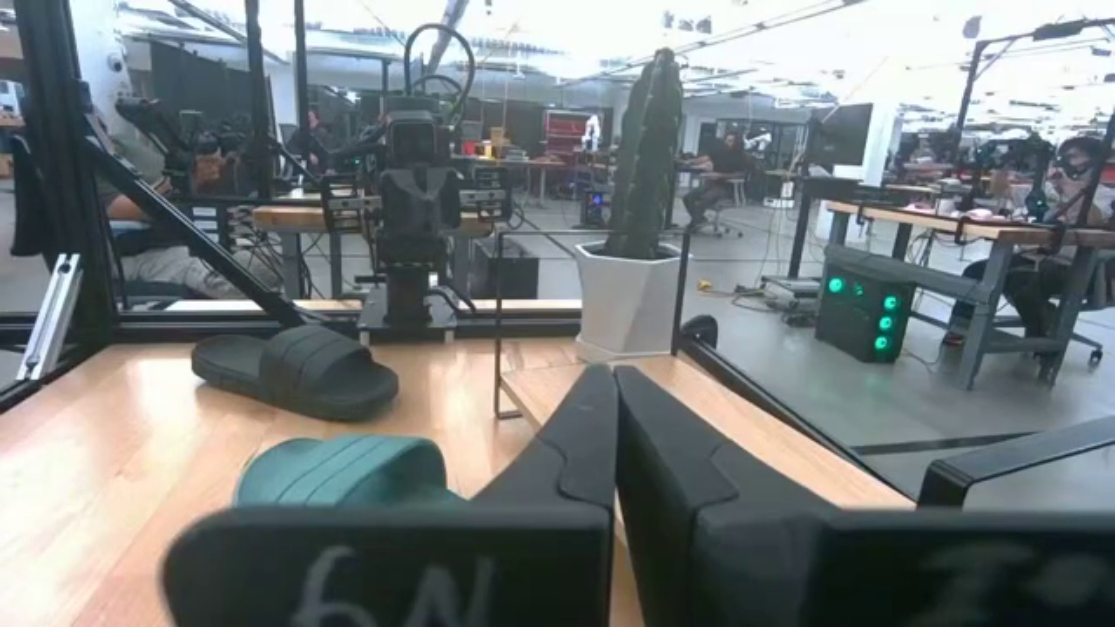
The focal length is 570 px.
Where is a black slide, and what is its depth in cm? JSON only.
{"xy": [307, 371], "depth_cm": 52.8}
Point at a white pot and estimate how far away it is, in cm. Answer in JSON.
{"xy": [629, 286], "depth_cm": 65.2}
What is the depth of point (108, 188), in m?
0.765
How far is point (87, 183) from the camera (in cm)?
64.6
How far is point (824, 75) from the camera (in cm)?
470.0
